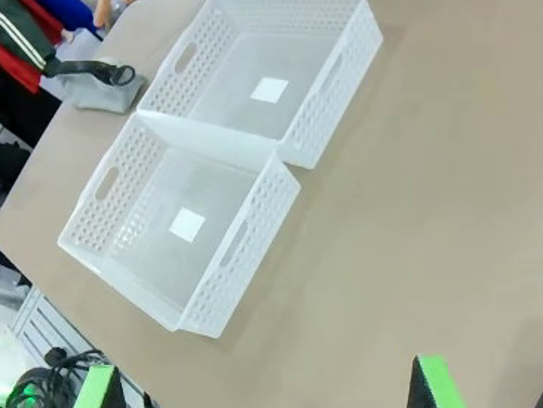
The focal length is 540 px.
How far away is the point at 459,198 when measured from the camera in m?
0.486

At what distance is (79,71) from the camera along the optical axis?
2.885ft

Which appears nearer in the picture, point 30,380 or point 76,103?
point 30,380

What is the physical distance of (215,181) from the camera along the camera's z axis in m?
0.679

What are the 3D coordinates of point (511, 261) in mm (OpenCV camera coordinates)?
(206, 48, 431)

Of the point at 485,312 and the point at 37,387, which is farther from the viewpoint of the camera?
the point at 37,387

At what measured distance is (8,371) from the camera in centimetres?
92.0

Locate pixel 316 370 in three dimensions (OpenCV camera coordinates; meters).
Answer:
(0.043, 0.155, 0.488)

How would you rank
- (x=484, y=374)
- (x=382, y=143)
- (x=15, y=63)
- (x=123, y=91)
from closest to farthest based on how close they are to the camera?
1. (x=484, y=374)
2. (x=382, y=143)
3. (x=123, y=91)
4. (x=15, y=63)

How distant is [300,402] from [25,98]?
1.943 meters

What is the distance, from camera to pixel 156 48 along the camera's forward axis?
93.8 centimetres

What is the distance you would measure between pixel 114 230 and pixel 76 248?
6.7 cm

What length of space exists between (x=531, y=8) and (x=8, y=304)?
7.811ft

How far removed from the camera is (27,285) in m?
2.589

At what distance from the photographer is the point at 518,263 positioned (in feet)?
1.401

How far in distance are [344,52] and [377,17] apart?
0.124m

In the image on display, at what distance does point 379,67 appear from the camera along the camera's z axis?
0.616 metres

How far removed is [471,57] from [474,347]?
1.027ft

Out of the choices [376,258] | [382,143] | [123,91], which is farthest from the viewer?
[123,91]

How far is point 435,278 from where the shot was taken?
0.465m

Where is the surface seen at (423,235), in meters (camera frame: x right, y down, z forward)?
(0.142, 0.029, 0.491)

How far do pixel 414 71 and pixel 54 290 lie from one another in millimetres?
608

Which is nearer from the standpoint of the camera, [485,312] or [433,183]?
[485,312]
